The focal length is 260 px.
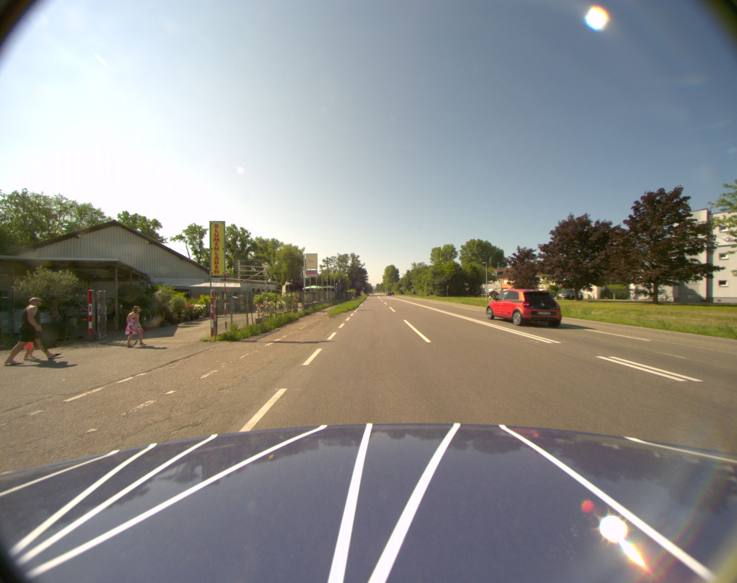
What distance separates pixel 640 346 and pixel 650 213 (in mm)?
24236

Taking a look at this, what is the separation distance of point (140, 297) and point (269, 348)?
10.8m

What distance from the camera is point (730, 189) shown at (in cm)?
1700

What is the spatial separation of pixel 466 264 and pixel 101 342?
74.1m

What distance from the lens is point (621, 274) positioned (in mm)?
22849

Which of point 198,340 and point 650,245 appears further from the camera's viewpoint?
point 650,245

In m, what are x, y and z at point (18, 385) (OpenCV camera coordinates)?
(-7.50, 1.93, 5.53)

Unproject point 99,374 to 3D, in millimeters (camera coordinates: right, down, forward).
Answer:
(-6514, 1921, 6222)

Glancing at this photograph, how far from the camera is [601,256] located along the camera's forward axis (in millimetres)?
27061

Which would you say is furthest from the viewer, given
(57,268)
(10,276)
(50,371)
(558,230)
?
(558,230)

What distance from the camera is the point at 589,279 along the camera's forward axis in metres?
28.8

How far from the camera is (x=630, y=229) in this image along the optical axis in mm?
22264

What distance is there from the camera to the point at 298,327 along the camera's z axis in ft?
44.7

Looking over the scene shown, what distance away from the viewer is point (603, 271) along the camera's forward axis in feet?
89.4

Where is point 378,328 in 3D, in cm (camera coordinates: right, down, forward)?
(40, 153, 1180)

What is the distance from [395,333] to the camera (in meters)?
10.2

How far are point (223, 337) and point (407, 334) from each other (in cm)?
720

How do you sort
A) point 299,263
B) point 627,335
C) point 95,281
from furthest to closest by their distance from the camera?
1. point 299,263
2. point 95,281
3. point 627,335

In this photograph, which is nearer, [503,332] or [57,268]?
[503,332]

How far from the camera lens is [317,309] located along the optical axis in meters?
24.2

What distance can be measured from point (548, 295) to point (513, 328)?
7.61ft

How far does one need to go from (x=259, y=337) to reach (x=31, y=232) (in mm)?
34692
